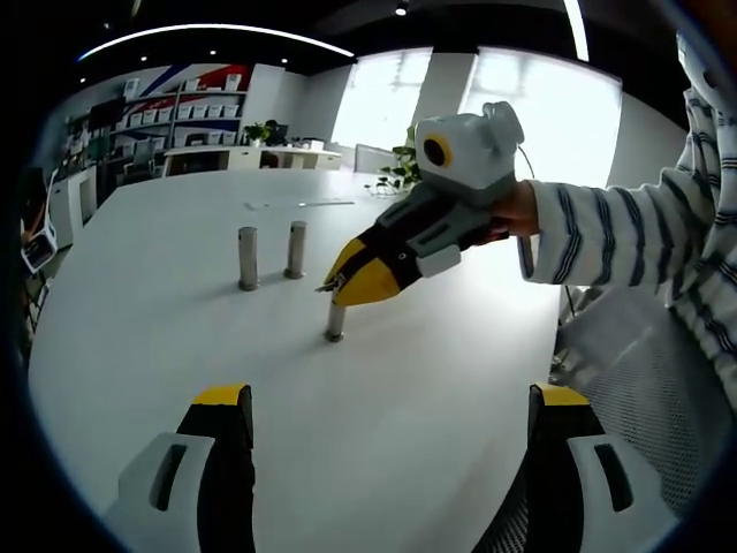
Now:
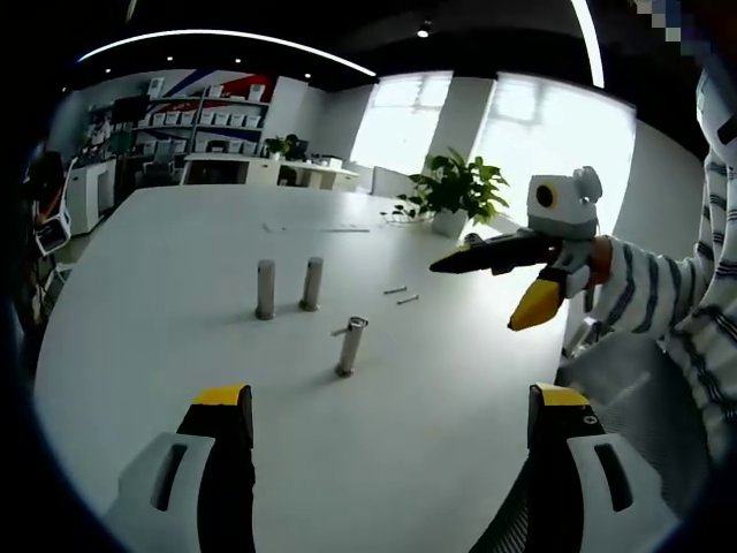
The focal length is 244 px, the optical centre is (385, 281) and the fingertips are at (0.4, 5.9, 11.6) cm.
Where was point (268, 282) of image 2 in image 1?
[250, 250]
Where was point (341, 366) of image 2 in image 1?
[330, 331]
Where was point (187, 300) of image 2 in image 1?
[169, 280]
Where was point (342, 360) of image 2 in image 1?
[331, 324]
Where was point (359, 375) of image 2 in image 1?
[350, 337]
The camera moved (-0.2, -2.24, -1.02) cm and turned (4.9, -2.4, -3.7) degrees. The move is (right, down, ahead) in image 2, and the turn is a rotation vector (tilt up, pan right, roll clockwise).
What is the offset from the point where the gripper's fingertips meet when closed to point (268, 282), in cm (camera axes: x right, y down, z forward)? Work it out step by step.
Match in image 1: (250, 250)
Lens distortion: too large to triangulate
Depth ≈ 23.3 cm
Right of the camera ≈ -12.3 cm
Down from the camera ≈ 0.1 cm
From the fingertips = (right, down, depth) - fingertips = (-12.3, 0.1, 23.3) - (0.4, 5.9, 11.6) = (-12.7, -5.8, 11.7) cm
Between the fingers? no
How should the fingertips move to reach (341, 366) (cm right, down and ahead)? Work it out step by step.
Match in image 1: (330, 331)
Lens distortion: too large to triangulate
Depth ≈ 21.6 cm
Right of the camera ≈ -4.2 cm
Down from the camera ≈ 8.0 cm
From the fingertips = (right, down, depth) - fingertips = (-4.2, 8.0, 21.6) - (0.4, 5.9, 11.6) = (-4.6, 2.1, 10.0) cm
Between the fingers? no
